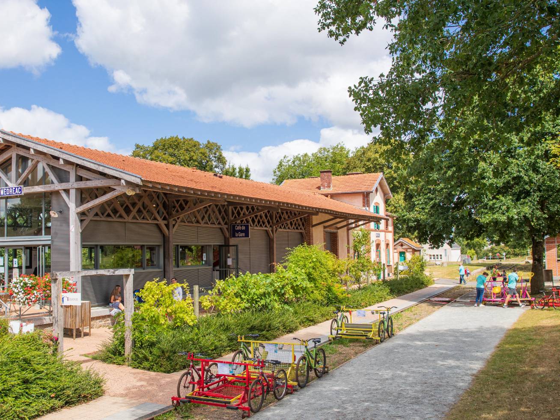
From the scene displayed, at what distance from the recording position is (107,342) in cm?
1074

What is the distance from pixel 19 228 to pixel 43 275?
1.87 m

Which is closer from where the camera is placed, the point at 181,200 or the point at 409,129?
the point at 409,129

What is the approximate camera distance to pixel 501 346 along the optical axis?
12.1 meters

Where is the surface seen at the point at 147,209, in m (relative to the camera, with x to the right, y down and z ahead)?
(-4.04, -0.01, 15.64)

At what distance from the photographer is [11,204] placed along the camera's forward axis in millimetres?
15026

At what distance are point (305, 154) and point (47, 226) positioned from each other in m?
50.0

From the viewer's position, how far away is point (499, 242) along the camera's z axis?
2475cm

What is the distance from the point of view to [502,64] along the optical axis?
333 inches

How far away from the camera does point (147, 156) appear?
45019 mm

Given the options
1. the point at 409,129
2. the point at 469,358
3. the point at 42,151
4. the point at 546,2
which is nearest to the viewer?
the point at 546,2

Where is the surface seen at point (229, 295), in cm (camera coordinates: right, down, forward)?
(-127, 212, 1291)

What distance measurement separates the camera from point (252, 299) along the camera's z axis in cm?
1367

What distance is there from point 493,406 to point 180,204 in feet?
38.3

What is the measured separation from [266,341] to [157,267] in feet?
18.4

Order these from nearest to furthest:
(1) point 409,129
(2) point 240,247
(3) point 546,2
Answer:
(3) point 546,2, (1) point 409,129, (2) point 240,247

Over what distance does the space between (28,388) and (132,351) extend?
9.49ft

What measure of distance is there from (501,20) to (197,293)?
8.12 meters

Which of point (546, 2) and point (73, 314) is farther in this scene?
point (73, 314)

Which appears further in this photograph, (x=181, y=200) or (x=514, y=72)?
(x=181, y=200)

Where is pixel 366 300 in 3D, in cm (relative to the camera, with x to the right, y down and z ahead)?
(326, 346, 2029)

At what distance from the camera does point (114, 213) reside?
47.6ft

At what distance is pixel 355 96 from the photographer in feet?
28.4
